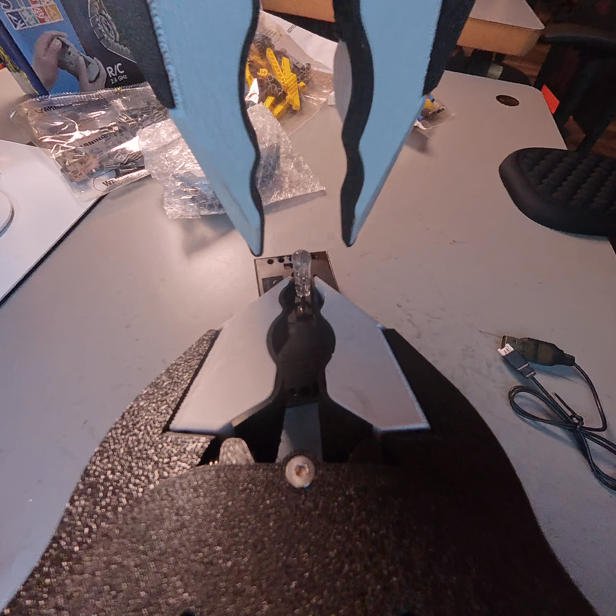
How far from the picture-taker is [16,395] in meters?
0.156

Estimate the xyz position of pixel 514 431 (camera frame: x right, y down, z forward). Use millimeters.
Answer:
(133, 79, 166)

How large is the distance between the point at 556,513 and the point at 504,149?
390mm

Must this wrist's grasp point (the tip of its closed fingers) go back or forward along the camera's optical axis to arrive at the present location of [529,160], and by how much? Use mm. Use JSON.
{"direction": "forward", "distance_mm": 140}

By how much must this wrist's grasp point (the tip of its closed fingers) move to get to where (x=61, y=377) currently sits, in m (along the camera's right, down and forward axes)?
(-0.156, 0.059, 0.011)

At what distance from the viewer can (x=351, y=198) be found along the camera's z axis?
0.110m

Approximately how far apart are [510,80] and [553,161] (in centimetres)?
110.9

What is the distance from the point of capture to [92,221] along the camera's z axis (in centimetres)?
22.8

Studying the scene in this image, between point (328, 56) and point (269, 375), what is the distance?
18.85 inches

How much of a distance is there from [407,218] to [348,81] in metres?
0.183

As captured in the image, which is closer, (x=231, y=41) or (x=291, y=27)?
(x=231, y=41)

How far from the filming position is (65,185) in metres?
0.243

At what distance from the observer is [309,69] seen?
1.185 feet

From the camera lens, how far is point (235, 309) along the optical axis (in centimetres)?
19.6

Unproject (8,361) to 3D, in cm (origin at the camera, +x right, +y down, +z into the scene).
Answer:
(-19.2, 3.4, 16.6)

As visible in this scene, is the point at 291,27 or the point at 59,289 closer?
the point at 59,289

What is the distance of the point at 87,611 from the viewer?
0.036m

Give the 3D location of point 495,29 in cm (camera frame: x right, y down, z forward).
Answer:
(29.1, -43.3, 40.2)

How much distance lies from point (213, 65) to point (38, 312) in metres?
0.212

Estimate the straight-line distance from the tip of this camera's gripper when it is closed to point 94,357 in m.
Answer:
0.150

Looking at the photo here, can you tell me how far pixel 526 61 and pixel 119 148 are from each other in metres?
3.538

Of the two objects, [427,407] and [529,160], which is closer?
[427,407]

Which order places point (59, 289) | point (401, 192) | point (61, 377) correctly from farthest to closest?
1. point (401, 192)
2. point (59, 289)
3. point (61, 377)

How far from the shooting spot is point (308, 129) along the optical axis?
32.8cm

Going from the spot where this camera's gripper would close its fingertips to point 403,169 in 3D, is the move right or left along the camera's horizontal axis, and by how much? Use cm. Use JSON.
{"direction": "right", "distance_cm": 11.1}

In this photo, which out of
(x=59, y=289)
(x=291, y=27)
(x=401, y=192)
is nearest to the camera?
(x=59, y=289)

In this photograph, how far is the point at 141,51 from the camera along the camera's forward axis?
6.5 centimetres
